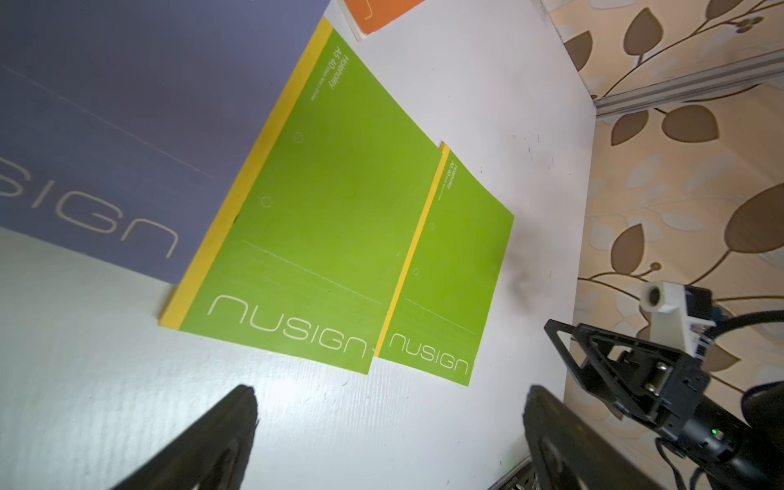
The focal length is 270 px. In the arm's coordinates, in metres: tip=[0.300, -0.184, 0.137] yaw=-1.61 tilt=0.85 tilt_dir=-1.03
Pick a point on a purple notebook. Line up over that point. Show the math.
Purple notebook: at (143, 87)
Going straight down, the gripper lands at: (267, 320)
Gap right in the image ≈ -0.058 m
Gap up in the image ≈ 0.123 m
Image right, in the arm's axes = (cos(yaw), sin(yaw)) = (cos(-1.61), sin(-1.61)) = (-0.039, -0.999)
Image up, in the arm's axes = (-sin(yaw), cos(yaw)) = (0.999, -0.039)
Move = gap right × image right + gap up × image up = -0.058 × (-0.039, -0.999) + 0.123 × (0.999, -0.039) = (0.125, 0.053) m
Target = tip + move = (0.300, -0.184) + (0.125, 0.053) = (0.425, -0.131) m
Distance to move = √(0.125² + 0.053²) = 0.136 m
Lined up to begin with (within 0.02 m)? 0.136 ≥ 0.02, so no
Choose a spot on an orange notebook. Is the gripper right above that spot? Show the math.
Orange notebook: at (379, 16)
Going straight down, the gripper lands at: (267, 320)
Gap right in the image ≈ 0.089 m
Gap up in the image ≈ 0.221 m
Image right, in the arm's axes = (cos(yaw), sin(yaw)) = (cos(-1.61), sin(-1.61)) = (-0.039, -0.999)
Image up, in the arm's axes = (-sin(yaw), cos(yaw)) = (0.999, -0.039)
Move = gap right × image right + gap up × image up = 0.089 × (-0.039, -0.999) + 0.221 × (0.999, -0.039) = (0.217, -0.098) m
Target = tip + move = (0.300, -0.184) + (0.217, -0.098) = (0.517, -0.282) m
Distance to move = √(0.217² + (-0.098)²) = 0.238 m
Lined up (within 0.02 m)? 0.238 ≥ 0.02, so no
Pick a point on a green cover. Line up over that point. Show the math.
Green cover: at (437, 327)
Going straight down, the gripper lands at: (267, 320)
Gap right in the image ≈ 0.177 m
Gap up in the image ≈ -0.045 m
Image right, in the arm's axes = (cos(yaw), sin(yaw)) = (cos(-1.61), sin(-1.61)) = (-0.039, -0.999)
Image up, in the arm's axes = (-sin(yaw), cos(yaw)) = (0.999, -0.039)
Move = gap right × image right + gap up × image up = 0.177 × (-0.039, -0.999) + (-0.045) × (0.999, -0.039) = (-0.052, -0.175) m
Target = tip + move = (0.300, -0.184) + (-0.052, -0.175) = (0.248, -0.359) m
Distance to move = √((-0.052)² + (-0.175)²) = 0.183 m
Lined up to begin with (within 0.02 m)? 0.183 ≥ 0.02, so no
